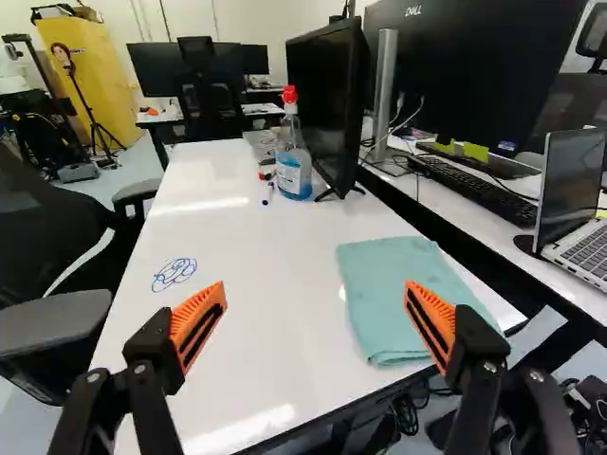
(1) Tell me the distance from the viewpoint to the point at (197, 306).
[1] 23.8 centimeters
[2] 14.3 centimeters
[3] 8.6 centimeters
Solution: 2
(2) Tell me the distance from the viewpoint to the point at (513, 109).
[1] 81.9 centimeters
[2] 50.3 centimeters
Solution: 2
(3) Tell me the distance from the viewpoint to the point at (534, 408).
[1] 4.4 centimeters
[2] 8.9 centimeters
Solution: 2
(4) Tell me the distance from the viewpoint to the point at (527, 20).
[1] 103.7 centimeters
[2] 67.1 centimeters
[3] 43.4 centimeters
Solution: 3
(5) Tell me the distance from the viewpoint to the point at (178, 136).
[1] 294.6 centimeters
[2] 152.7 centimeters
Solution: 2
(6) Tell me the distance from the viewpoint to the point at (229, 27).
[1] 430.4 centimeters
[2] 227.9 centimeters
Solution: 1
